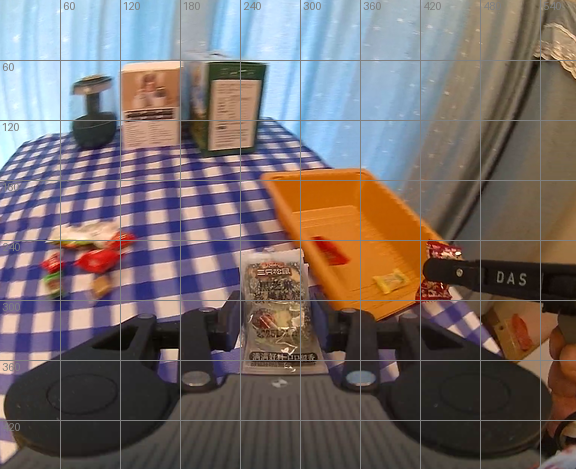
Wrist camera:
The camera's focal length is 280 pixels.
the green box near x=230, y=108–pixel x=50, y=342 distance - 498 mm
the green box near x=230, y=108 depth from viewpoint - 508 mm
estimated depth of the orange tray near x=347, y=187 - 494 mm
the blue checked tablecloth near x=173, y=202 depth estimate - 429 mm
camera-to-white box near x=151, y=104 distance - 498 mm
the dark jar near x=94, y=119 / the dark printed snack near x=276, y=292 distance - 640 mm
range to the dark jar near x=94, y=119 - 501 mm
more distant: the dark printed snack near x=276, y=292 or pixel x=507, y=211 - pixel x=507, y=211
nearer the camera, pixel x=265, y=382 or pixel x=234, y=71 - pixel x=265, y=382
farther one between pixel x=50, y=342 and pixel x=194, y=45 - pixel x=194, y=45
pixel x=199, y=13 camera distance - 541 mm
